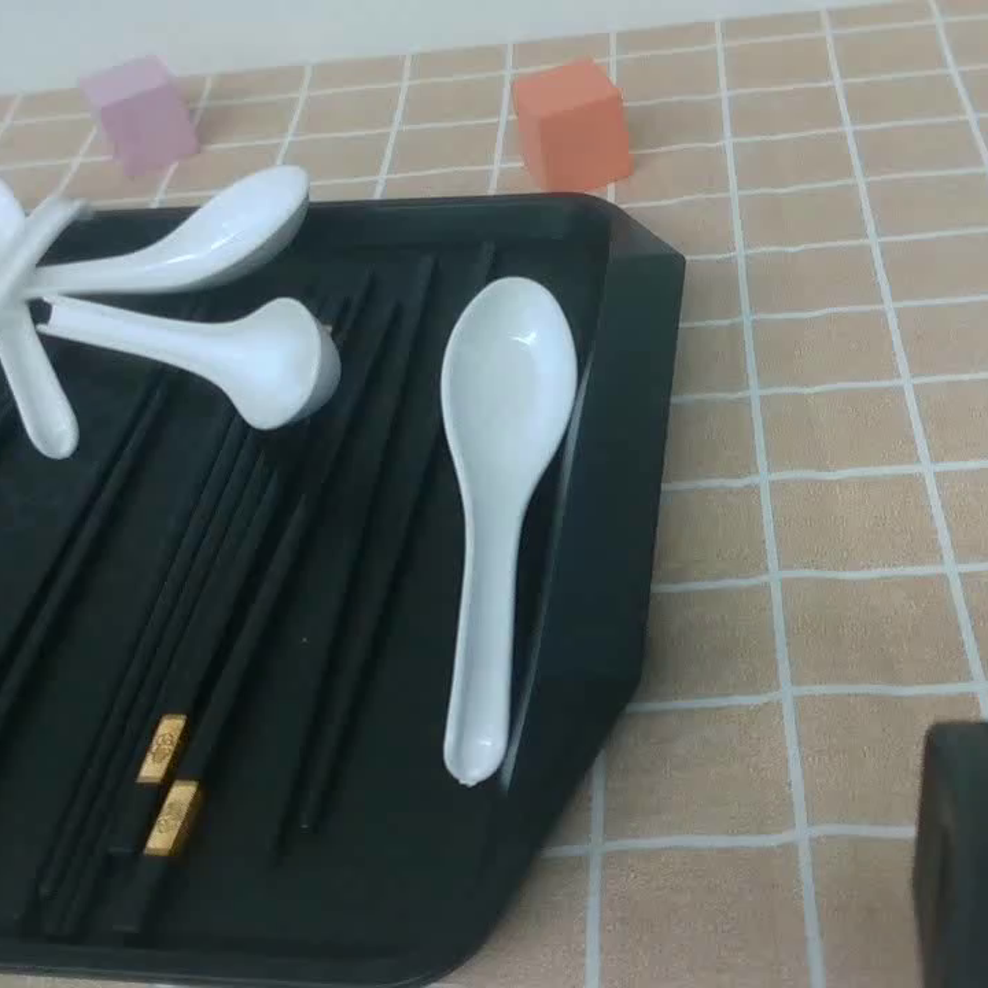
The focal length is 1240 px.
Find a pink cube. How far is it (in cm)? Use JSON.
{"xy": [129, 93], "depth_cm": 53.9}
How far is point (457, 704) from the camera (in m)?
0.317
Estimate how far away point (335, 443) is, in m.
0.409
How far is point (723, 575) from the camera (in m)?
0.355
